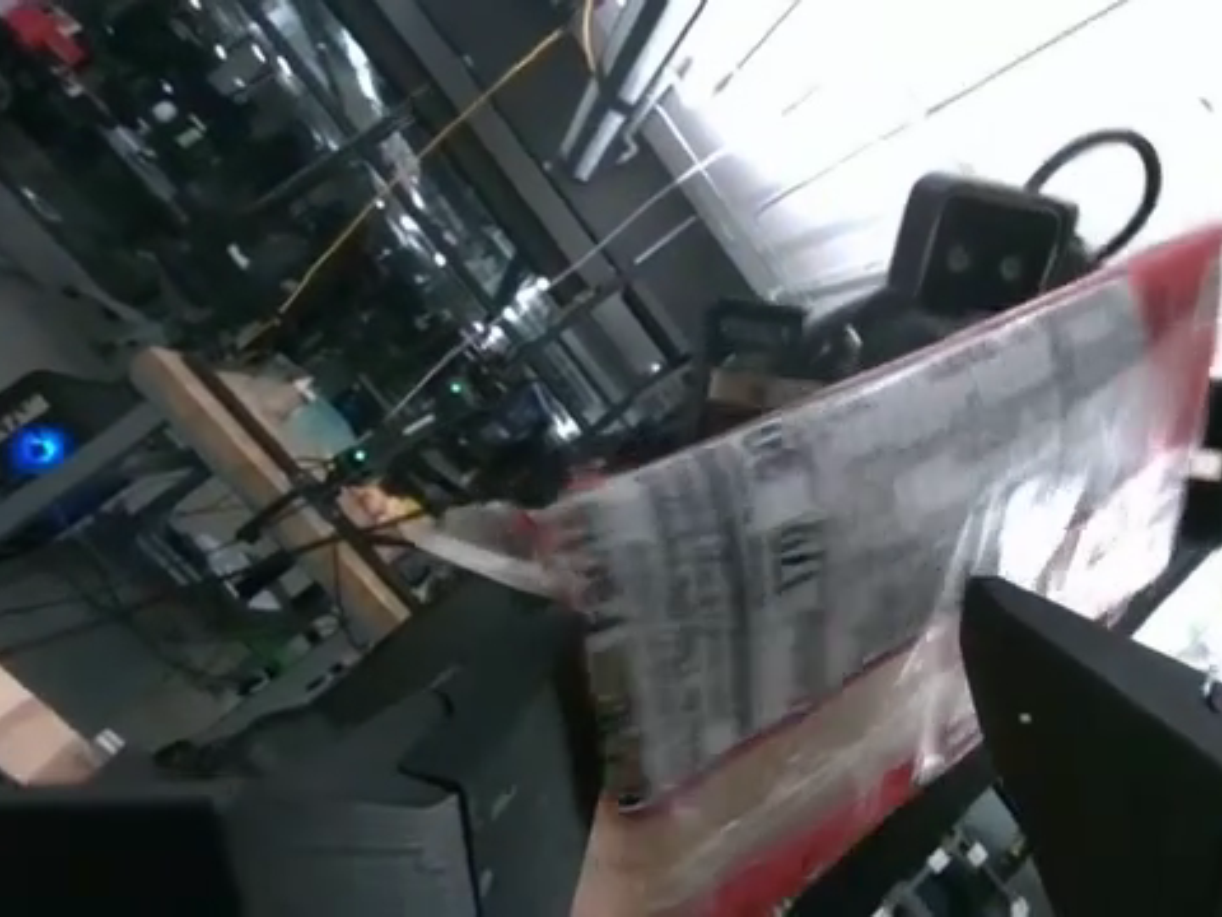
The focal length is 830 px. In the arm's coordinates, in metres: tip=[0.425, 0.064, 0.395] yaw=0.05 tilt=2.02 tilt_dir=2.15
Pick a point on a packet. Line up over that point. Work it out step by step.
Packet: at (897, 551)
Spot straight below the gripper: (801, 610)
Gap right in the picture ≈ 0.003 m
Gap up in the picture ≈ 0.000 m
Picture right, in the arm's axes = (cos(yaw), sin(yaw)) = (cos(0.05), sin(0.05)) = (0.999, 0.050)
Picture up, in the arm's axes = (-sin(yaw), cos(yaw)) = (-0.050, 0.999)
Move = gap right × picture right + gap up × picture up = 0.003 × (0.999, 0.050) + 0.000 × (-0.050, 0.999) = (0.003, 0.000) m
Goal = tip + move = (0.425, 0.064) + (0.003, 0.000) = (0.428, 0.064) m
Length of the move = √(0.003² + 0.000²) = 0.003 m
Lined up before moving (within 0.02 m)? 0.003 < 0.02, so yes
